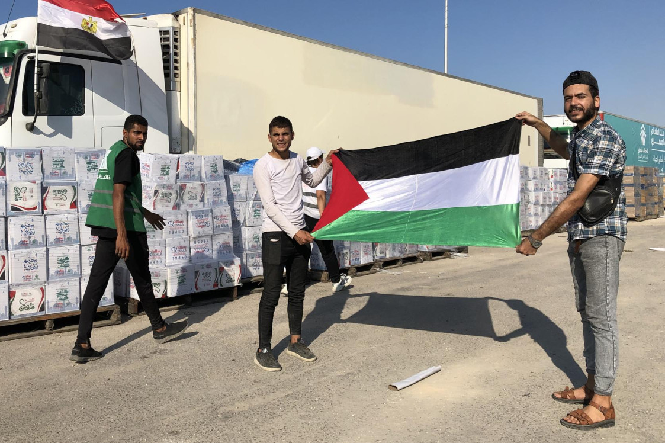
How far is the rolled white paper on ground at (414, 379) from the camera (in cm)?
435.2
